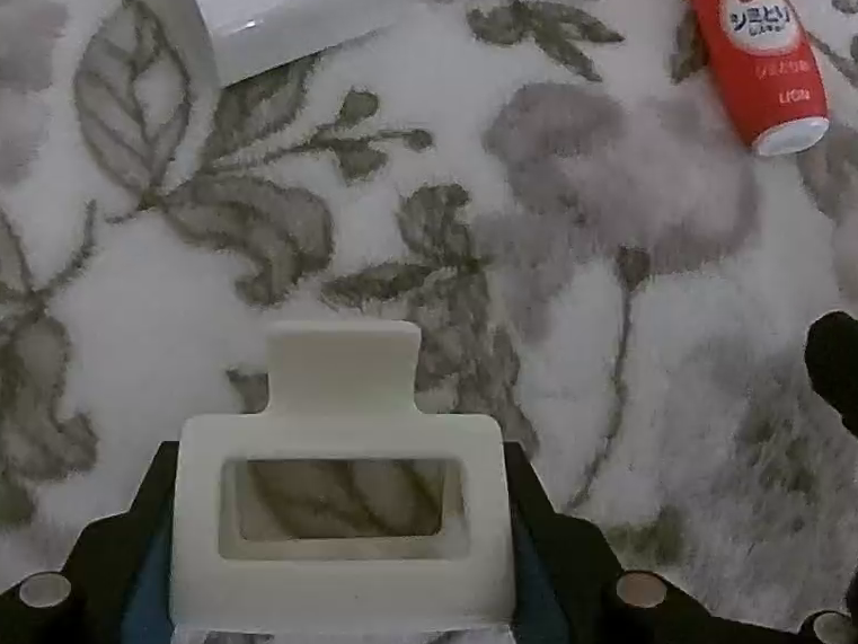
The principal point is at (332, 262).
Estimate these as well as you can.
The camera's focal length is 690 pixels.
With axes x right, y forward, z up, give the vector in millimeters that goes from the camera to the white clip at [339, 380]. (1, 105, -15)
